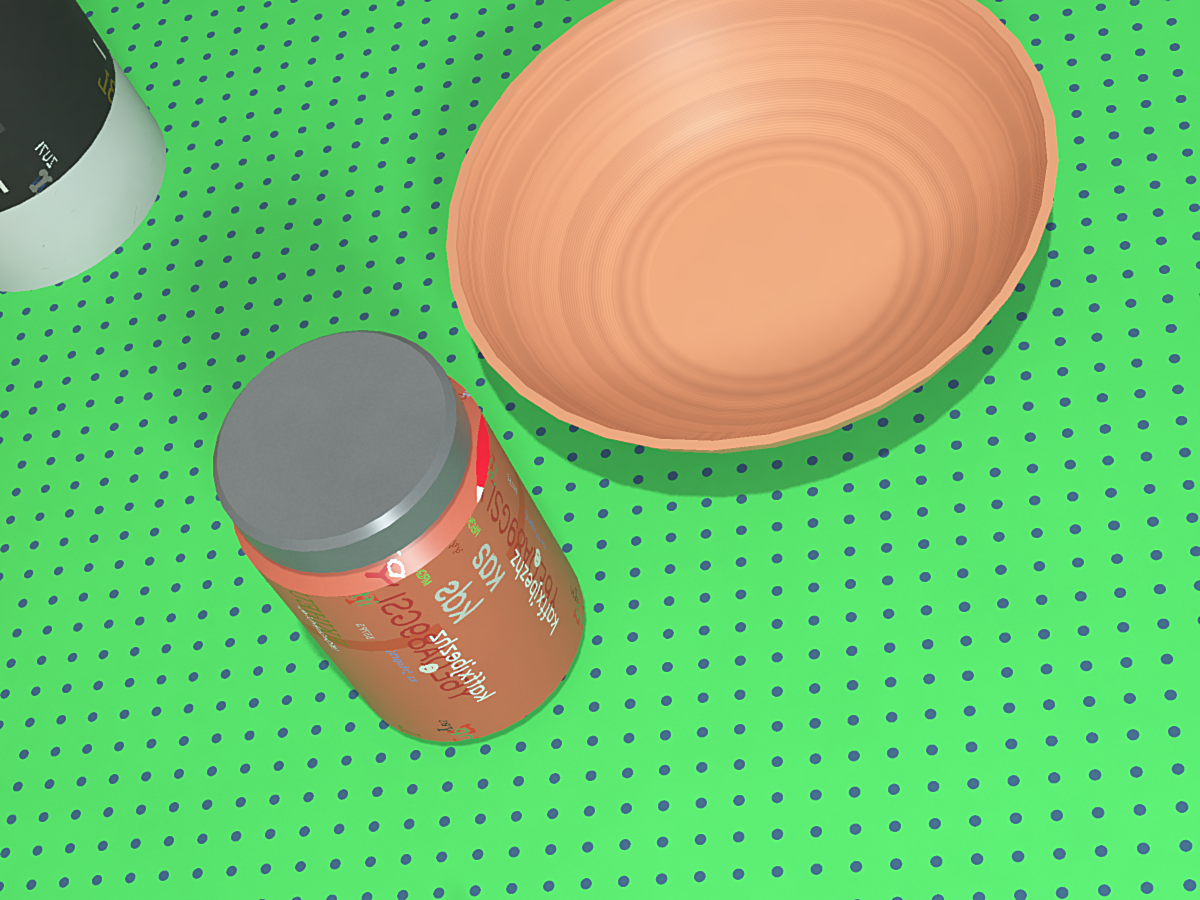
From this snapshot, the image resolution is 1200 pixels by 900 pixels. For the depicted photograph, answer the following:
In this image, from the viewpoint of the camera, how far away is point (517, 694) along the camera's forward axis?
2.026 feet

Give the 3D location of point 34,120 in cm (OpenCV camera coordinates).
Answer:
(-17.9, -10.4, 71.9)

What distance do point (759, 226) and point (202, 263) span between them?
191 mm

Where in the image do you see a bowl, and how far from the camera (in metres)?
[750,213], 0.700 metres

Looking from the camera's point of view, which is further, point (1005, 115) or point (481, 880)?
point (1005, 115)

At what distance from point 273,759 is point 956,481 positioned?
0.685 ft

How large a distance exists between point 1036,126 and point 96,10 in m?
0.372

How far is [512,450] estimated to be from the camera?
68.3 centimetres

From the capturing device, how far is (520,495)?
59.2 cm

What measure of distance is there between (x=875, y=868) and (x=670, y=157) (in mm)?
244

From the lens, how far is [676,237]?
703mm

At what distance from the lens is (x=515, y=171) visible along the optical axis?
699mm

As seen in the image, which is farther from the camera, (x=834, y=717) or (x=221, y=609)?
(x=221, y=609)

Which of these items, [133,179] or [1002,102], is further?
[133,179]

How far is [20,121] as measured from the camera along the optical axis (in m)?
0.716

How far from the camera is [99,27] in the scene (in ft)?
2.732

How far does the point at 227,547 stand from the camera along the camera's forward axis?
692 millimetres

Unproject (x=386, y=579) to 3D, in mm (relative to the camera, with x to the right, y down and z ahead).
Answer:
(-52, 32, 556)
